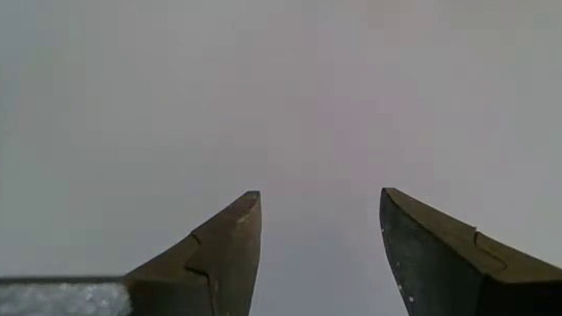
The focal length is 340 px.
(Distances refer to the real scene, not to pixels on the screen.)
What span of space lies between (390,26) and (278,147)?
101 millimetres

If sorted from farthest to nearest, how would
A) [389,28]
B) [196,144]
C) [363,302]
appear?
[389,28], [196,144], [363,302]

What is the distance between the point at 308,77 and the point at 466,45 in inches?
3.70

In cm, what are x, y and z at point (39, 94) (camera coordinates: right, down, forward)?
(-13.3, -3.5, 18.5)

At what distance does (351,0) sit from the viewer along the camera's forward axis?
203 mm

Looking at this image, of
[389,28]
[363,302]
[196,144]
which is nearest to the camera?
[363,302]

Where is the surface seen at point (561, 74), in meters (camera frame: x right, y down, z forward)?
(0.157, -0.047, 0.184)

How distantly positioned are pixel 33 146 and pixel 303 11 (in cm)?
16.6

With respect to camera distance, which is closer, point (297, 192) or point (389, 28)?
point (297, 192)

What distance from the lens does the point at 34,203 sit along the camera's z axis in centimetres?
16.6

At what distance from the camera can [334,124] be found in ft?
0.578

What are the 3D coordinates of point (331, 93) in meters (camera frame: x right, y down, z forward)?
(0.028, -0.035, 0.182)

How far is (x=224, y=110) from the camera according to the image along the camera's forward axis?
0.180 meters

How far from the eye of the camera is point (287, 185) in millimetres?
166

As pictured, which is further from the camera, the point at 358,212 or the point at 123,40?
the point at 123,40

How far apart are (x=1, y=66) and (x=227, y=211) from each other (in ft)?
0.624

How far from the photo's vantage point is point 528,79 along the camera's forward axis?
0.184m

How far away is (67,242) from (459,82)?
21.6 centimetres

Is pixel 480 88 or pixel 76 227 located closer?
pixel 76 227

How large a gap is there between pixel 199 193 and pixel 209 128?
0.034 m

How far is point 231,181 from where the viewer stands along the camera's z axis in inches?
6.59

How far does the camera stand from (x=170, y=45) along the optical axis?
19.4 cm

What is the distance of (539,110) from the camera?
17.7cm
